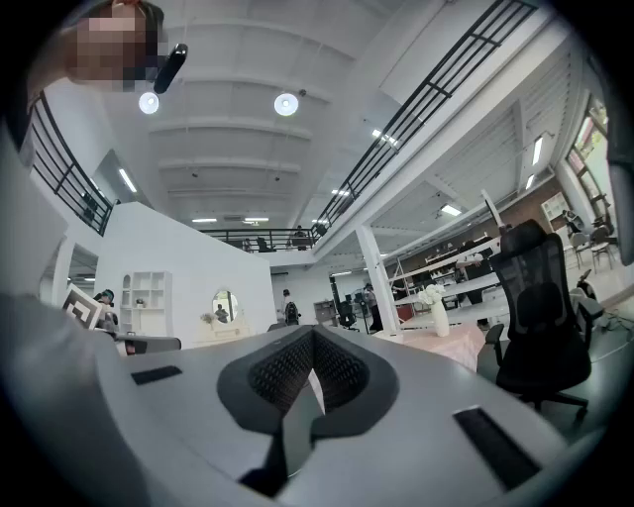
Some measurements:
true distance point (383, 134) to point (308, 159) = 3.55 metres.
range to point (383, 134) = 2.24 metres.
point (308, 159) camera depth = 5.16 metres.
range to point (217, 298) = 2.27 metres.
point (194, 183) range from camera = 4.91 metres.
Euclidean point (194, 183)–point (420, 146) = 7.42 metres.
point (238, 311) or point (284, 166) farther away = Point (284, 166).
